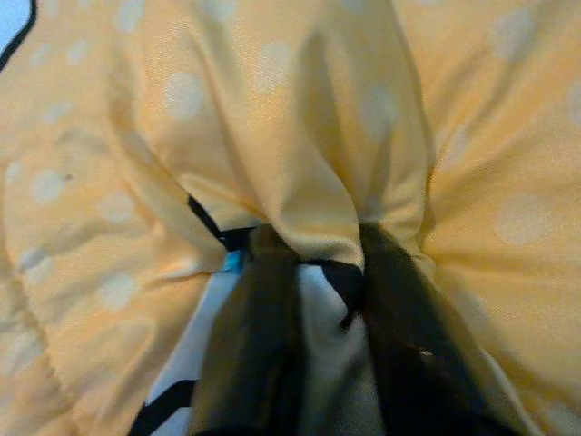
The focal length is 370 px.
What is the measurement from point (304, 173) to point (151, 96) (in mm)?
42

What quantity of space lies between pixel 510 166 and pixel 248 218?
0.062 meters

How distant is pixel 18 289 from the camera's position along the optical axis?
107 mm

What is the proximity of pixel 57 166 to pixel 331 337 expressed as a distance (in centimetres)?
9.7

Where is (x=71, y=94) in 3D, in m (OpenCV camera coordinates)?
(-0.069, -0.038, 0.116)

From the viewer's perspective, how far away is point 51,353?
9.9 cm

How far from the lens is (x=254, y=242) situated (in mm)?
84

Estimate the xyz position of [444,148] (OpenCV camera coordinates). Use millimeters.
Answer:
(38, -16, 91)

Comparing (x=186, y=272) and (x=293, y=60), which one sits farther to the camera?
(x=186, y=272)

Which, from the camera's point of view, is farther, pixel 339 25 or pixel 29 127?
pixel 29 127

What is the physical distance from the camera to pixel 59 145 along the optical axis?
0.113 metres

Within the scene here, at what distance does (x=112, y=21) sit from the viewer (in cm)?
11.2

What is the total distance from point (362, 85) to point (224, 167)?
0.036 meters

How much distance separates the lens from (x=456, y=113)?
89 mm

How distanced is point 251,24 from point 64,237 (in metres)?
0.080

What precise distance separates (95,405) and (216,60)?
0.088 meters

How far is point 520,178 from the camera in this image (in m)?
0.082

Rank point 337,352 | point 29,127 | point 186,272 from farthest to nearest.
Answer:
point 29,127, point 186,272, point 337,352

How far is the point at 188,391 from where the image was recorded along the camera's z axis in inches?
2.97

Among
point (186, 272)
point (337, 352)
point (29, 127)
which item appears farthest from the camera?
point (29, 127)

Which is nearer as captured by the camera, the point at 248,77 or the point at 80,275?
the point at 248,77

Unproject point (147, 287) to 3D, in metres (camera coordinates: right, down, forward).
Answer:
(-0.038, 0.020, 0.097)

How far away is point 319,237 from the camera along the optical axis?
0.263ft
